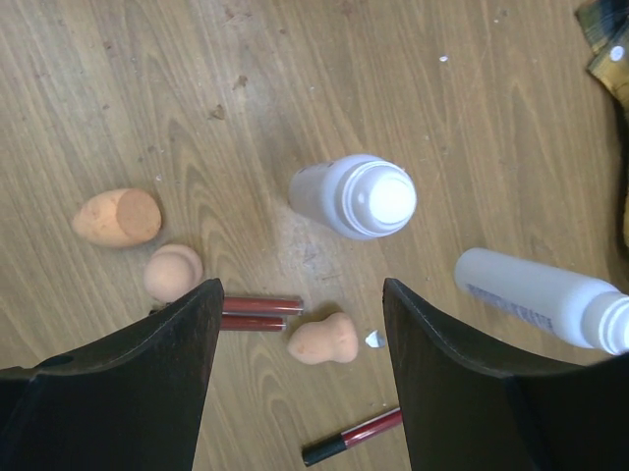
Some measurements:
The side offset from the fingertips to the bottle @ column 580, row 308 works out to 15.8 centimeters right.
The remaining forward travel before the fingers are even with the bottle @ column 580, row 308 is 2.8 centimeters.
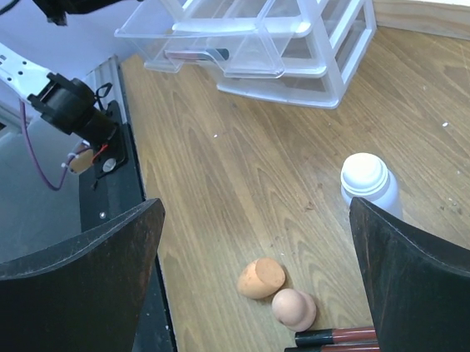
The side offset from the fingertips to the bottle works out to 7.5 centimeters right.
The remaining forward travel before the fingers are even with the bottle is 5.5 centimeters.
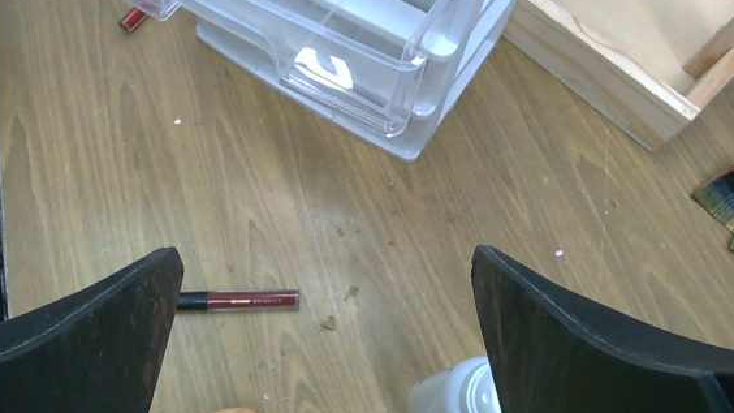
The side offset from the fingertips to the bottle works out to 5.7 centimeters right.
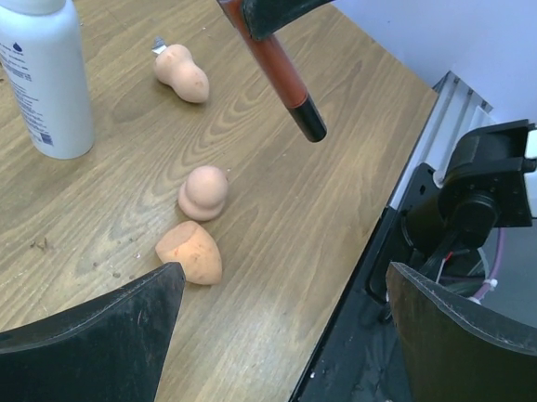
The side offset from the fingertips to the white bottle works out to 13.8 centimeters left.
